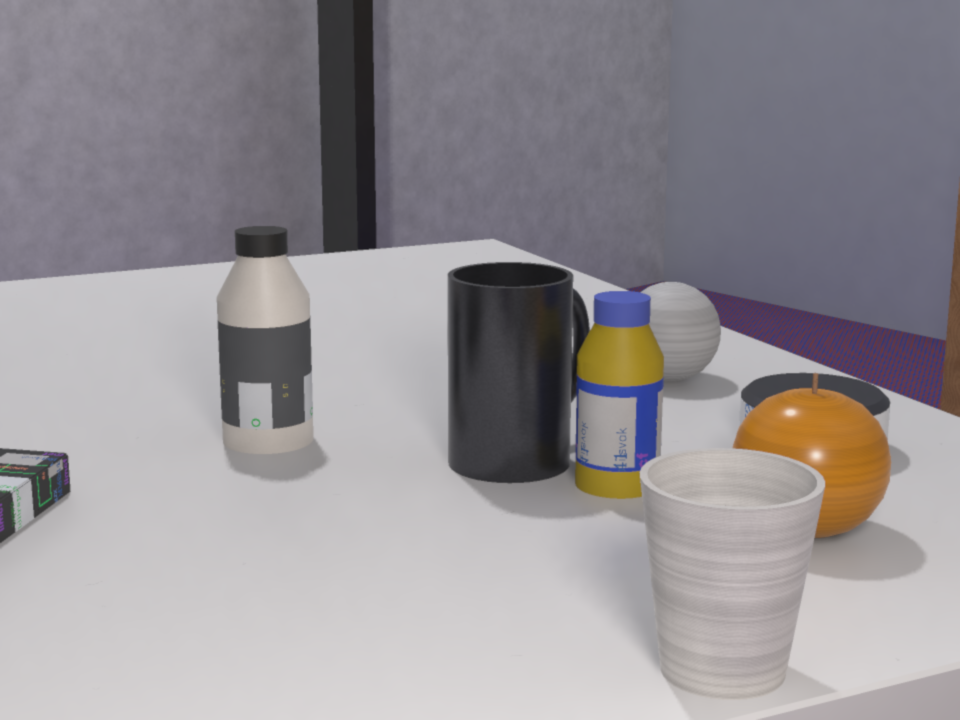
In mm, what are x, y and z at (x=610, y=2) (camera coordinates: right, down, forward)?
(396, -1084, 4666)

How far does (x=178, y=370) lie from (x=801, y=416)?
19.14 inches

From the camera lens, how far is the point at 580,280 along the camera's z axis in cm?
134.9

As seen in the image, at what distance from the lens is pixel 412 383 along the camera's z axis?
1032 mm

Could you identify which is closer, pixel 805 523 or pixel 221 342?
pixel 805 523

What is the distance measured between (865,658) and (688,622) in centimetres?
9.2

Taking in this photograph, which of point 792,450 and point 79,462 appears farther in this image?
point 79,462

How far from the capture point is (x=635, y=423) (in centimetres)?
80.8

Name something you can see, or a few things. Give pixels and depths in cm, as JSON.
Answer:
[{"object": "mug", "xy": [512, 369], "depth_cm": 82.5}, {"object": "cup", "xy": [728, 565], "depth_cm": 57.8}]

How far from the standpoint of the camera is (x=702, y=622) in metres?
0.591

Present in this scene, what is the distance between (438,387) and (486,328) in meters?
0.207

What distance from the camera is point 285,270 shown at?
0.878 meters

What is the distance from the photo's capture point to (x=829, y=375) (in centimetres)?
92.4

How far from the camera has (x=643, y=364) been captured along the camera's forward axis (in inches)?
31.56

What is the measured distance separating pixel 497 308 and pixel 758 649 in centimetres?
28.0

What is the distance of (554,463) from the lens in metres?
0.849

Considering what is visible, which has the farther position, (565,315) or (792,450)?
(565,315)

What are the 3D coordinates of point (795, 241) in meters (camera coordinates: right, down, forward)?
(0.955, -0.359, 4.660)
